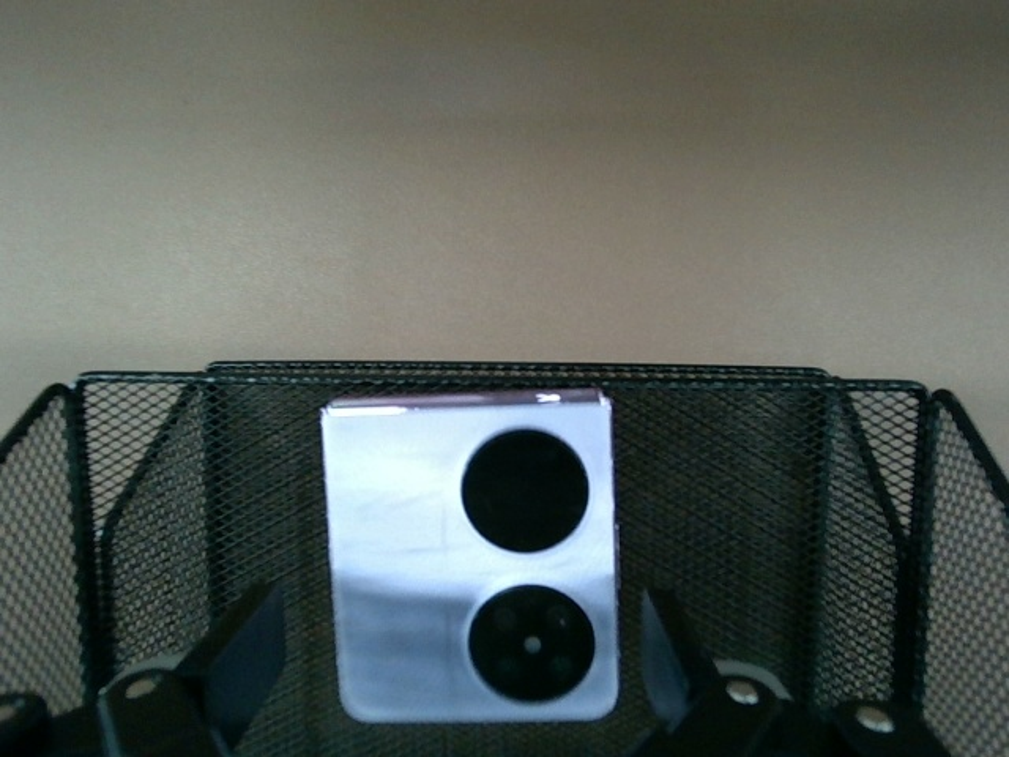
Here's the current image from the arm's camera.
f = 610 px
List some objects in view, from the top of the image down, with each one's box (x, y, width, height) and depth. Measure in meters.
- black wire mesh basket: [0, 363, 1009, 394], 0.224 m
- silver rectangular device: [322, 390, 296, 332], 0.158 m

